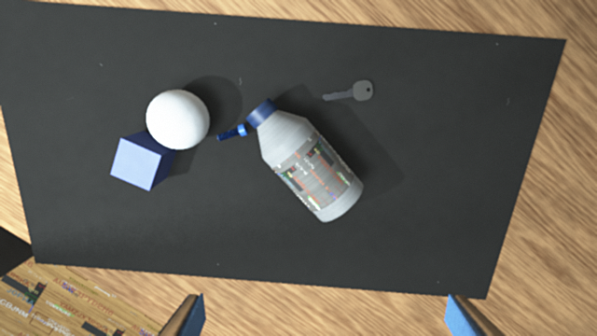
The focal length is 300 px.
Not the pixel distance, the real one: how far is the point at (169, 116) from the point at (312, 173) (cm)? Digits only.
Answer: 14
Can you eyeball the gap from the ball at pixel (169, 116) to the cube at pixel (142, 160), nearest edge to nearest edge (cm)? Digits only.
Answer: 1
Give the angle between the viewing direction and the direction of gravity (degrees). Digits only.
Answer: 17
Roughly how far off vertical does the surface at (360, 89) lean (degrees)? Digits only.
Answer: 90
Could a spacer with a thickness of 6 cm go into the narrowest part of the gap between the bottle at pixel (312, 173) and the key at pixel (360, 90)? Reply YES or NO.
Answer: NO
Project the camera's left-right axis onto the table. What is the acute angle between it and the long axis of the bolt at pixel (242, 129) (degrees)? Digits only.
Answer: 19
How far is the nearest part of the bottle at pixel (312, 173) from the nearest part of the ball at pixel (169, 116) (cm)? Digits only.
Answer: 4
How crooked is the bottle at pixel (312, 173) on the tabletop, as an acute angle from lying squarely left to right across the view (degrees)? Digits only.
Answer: 49
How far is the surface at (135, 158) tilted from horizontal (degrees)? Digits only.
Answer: 0
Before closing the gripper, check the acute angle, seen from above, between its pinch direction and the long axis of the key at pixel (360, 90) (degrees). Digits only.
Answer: 9
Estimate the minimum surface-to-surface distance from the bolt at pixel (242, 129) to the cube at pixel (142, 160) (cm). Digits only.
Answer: 5
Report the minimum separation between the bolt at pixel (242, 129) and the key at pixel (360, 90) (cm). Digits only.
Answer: 9
